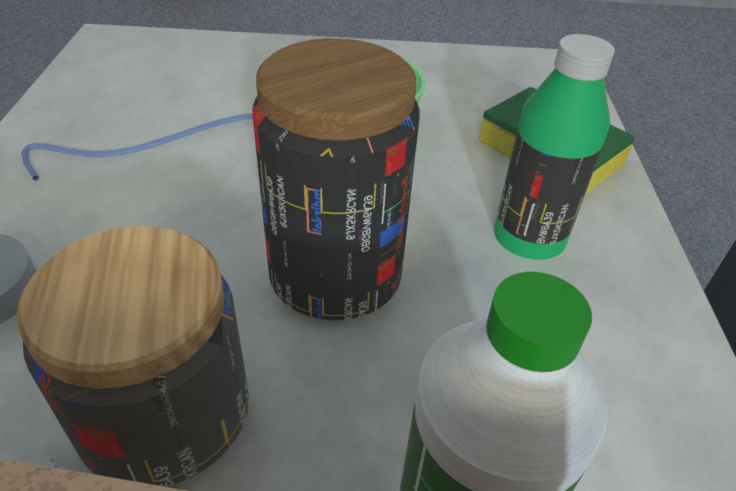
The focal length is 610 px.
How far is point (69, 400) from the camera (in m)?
0.242
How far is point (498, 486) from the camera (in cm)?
20.1
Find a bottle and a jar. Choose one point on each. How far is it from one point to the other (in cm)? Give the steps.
Bottle: at (509, 396), depth ~ 19.3 cm
Jar: at (335, 173), depth ~ 29.3 cm
Offset across the image ~ 10.2 cm
Depth offset = 29.3 - 19.3 = 10.0 cm
Distance = sqrt(offset across the image**2 + depth offset**2) = sqrt(10.2**2 + 10.0**2) = 14.3 cm
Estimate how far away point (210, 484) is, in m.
0.300
